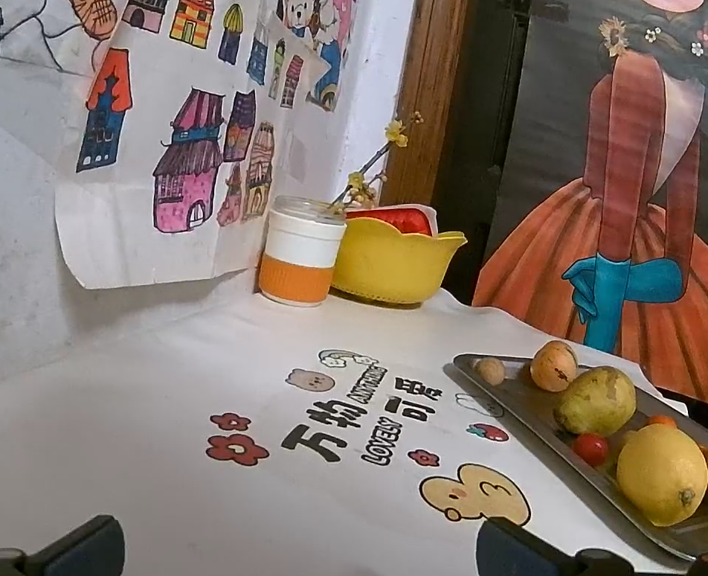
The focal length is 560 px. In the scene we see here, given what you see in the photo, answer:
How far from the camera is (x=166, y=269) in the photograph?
0.39m

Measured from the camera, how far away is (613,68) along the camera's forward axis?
931mm

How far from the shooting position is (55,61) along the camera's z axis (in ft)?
0.83

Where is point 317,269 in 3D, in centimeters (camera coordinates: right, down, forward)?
(-3.8, -1.9, 58.4)

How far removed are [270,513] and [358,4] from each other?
72.1 cm

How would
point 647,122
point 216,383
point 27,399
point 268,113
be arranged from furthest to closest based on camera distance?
point 647,122
point 268,113
point 216,383
point 27,399

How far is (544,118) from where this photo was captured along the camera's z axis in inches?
38.29

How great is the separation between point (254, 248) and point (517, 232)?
60.3cm

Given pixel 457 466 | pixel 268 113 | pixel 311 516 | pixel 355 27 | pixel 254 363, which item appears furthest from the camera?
pixel 355 27

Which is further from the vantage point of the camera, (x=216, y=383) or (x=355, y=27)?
(x=355, y=27)

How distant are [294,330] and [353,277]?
17.5cm

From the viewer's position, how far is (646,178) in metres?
0.95

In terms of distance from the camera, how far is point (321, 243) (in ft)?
1.88

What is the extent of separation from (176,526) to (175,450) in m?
0.06

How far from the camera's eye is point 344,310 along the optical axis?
61.1 centimetres

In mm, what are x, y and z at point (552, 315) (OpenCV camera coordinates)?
(386, 43, 1023)

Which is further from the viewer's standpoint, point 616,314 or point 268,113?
point 616,314

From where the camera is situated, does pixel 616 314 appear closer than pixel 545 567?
No

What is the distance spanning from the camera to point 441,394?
1.340ft

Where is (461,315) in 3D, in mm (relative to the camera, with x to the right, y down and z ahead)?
(145, 34, 735)

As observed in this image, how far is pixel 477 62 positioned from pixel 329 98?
0.42 meters

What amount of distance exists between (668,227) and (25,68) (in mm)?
1061

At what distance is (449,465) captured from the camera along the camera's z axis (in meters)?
0.29
